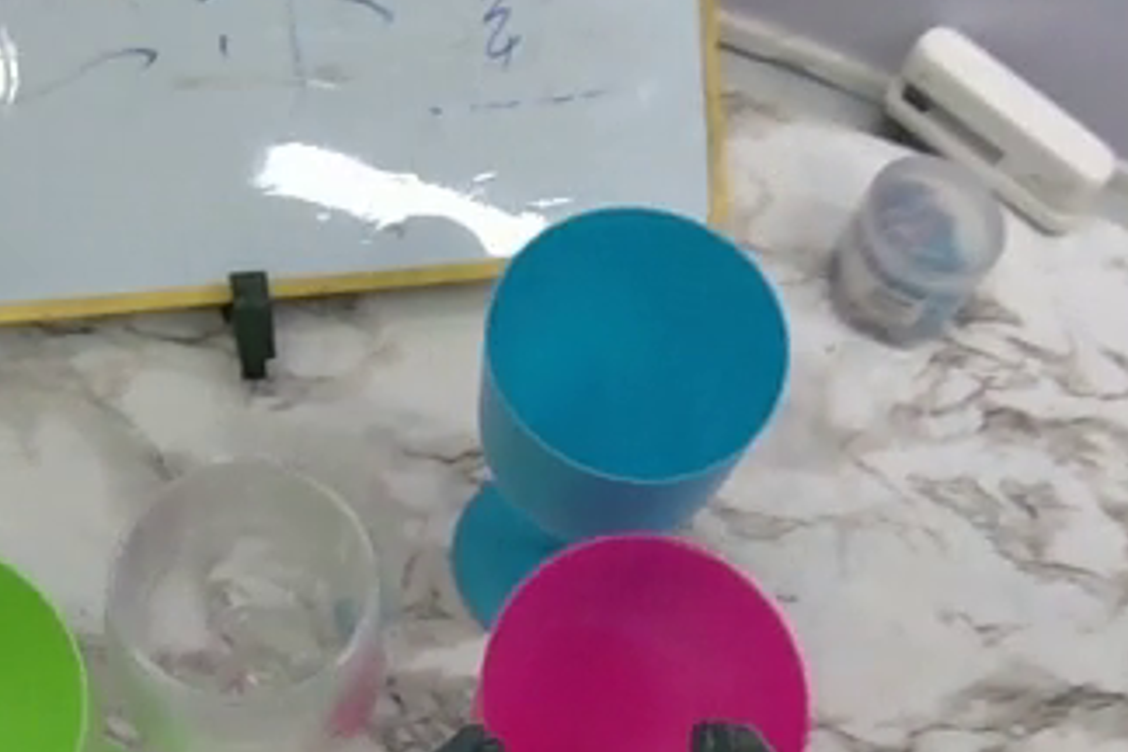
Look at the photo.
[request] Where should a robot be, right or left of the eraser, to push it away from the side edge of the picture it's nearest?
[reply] right
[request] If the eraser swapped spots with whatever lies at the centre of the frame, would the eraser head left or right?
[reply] left
